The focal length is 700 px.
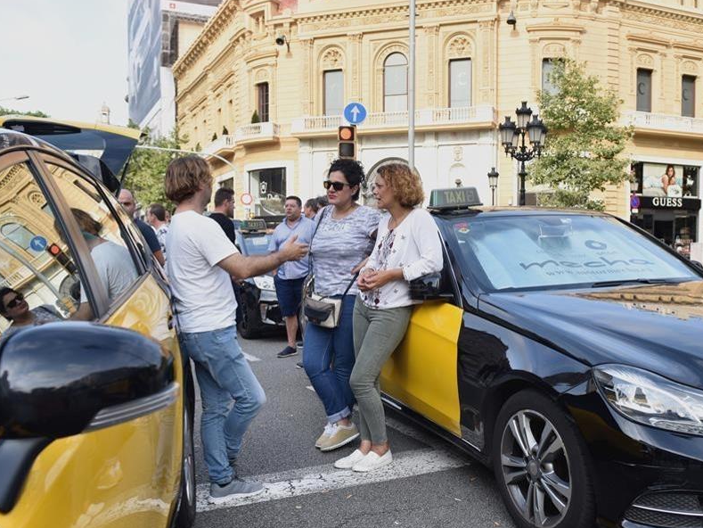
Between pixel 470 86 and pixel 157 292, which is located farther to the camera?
pixel 470 86

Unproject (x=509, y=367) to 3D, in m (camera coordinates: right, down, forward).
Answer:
(0.71, 0.46, 3.06)

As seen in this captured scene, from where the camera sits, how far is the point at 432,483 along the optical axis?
3733 mm

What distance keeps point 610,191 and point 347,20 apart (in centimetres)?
1523

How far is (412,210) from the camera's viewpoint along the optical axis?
13.0ft

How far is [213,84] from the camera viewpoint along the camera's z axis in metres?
46.2

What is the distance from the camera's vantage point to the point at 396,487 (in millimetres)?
3722

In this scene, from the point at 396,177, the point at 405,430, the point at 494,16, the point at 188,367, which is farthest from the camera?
the point at 494,16

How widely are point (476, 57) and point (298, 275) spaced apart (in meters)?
27.5

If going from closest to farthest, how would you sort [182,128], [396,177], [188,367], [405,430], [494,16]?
[188,367] → [396,177] → [405,430] → [494,16] → [182,128]

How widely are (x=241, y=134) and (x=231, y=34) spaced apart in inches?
291

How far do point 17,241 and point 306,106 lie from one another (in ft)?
112

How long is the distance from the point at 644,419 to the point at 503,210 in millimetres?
2272

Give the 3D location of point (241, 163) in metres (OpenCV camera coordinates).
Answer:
(-6.24, -5.69, 40.19)

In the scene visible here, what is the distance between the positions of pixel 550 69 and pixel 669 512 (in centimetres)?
3148

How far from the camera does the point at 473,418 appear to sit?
3388mm

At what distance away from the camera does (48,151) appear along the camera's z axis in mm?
2349

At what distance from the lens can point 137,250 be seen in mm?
3177

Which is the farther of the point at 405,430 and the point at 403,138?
the point at 403,138

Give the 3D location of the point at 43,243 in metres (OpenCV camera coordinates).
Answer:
(-0.86, -0.06, 2.00)

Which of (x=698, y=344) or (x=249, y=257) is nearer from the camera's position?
(x=698, y=344)

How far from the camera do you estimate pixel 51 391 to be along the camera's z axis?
42.9 inches

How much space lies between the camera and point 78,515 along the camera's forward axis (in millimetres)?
1271
